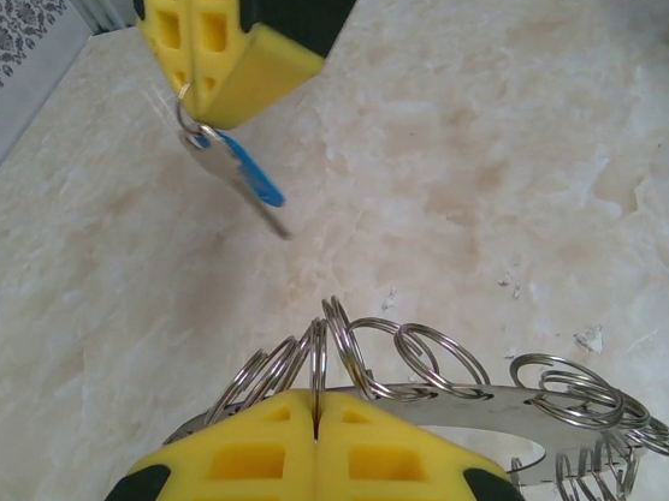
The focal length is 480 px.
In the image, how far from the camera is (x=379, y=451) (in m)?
0.073

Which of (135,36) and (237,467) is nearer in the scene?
(237,467)

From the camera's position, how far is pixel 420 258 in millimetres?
319

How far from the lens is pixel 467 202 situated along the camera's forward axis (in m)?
0.335

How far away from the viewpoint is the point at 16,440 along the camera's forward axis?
32.4cm

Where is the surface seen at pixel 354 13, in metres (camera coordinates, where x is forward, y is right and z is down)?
(0.515, 0.022, -0.260)

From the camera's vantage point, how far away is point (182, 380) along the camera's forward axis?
0.316m

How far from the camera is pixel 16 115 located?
605 mm

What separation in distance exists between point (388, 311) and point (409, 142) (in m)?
0.150

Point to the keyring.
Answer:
(466, 395)

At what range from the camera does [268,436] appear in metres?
0.073

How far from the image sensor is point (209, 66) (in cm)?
13.3

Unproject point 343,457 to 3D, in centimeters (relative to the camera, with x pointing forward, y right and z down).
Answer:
(6.8, 0.1, 3.0)

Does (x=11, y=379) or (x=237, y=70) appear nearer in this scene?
(x=237, y=70)

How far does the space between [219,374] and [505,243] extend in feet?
0.674

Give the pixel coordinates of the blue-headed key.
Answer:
[252,179]

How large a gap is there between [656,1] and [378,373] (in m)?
0.384

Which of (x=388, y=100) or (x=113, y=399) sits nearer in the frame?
(x=113, y=399)

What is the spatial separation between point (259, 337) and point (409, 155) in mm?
181
